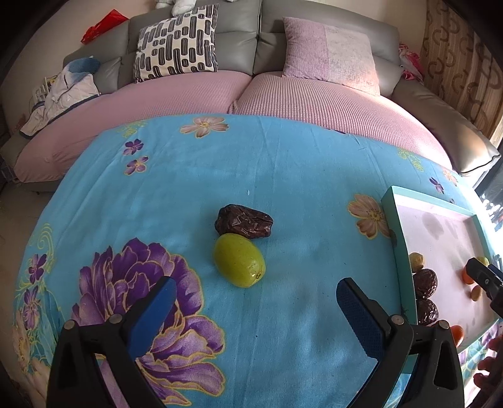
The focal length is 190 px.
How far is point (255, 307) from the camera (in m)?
0.154
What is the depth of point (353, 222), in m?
0.209
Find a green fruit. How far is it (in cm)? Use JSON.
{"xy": [240, 260], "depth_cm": 15.0}
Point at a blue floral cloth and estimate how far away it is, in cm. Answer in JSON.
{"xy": [299, 175], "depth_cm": 24.7}
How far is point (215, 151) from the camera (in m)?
0.268
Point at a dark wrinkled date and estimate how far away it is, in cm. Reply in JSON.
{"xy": [244, 221], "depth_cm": 17.9}
